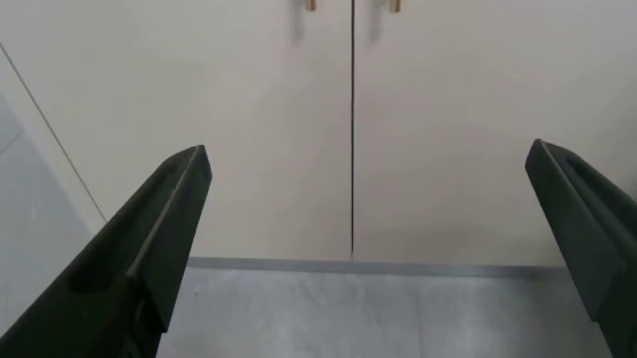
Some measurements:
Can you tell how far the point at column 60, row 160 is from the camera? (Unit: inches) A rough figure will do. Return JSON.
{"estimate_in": 26}

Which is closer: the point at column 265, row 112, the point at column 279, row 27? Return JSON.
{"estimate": "point at column 279, row 27"}

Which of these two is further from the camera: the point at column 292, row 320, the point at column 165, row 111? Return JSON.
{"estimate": "point at column 292, row 320"}

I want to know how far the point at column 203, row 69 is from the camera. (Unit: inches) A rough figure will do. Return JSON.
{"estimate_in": 20}

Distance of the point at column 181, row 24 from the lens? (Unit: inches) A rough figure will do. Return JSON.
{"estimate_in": 19}

